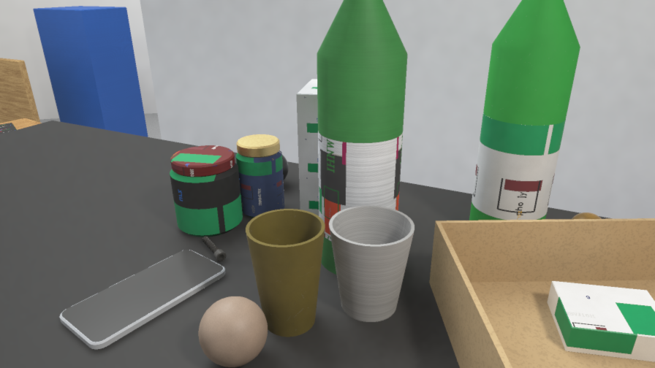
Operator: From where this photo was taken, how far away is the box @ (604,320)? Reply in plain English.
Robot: The box @ (604,320) sits about 39.9 cm away.
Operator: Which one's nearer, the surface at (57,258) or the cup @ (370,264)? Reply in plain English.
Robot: Should be the cup @ (370,264).
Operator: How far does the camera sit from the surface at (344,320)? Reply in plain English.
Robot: The depth is 44.5 cm.
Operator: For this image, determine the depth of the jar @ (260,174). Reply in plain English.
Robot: About 60.4 cm.
